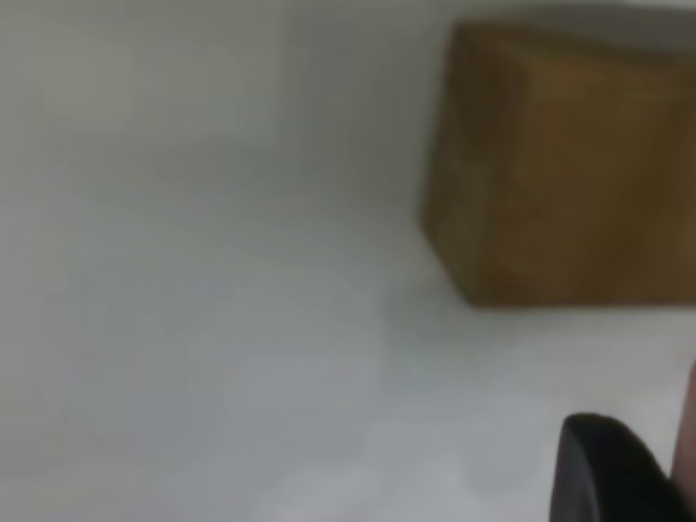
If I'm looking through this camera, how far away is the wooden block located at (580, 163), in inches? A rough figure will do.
about 5 inches

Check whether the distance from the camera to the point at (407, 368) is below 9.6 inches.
yes

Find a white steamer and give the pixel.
no white steamer visible

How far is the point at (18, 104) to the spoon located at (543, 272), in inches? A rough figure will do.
no spoon in view

